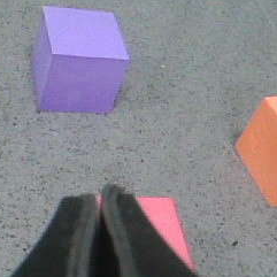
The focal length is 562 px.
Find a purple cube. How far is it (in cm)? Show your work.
Position in the image: (78, 61)
Edges: (75, 111), (84, 9)
Span in pixels = √((84 − 75)² + (111 − 9)²) = 102 px
Physical span ≈ 8.3 cm
Distance from the camera = focal length × physical span ÷ span in pixels = 562 × 8.3 ÷ 102 = 45.7 cm
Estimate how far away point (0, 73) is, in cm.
47.0
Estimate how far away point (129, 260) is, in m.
0.089
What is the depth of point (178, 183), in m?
0.429
